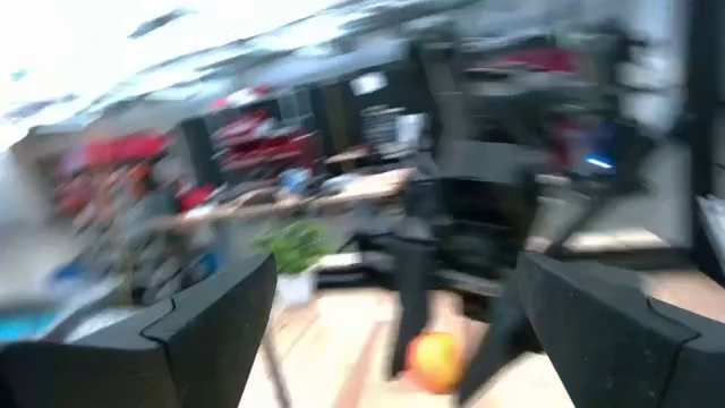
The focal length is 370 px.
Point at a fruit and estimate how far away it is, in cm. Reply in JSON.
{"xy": [434, 358], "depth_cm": 18.1}
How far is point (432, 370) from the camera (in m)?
0.179
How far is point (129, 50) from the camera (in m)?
4.075
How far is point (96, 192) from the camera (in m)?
2.885
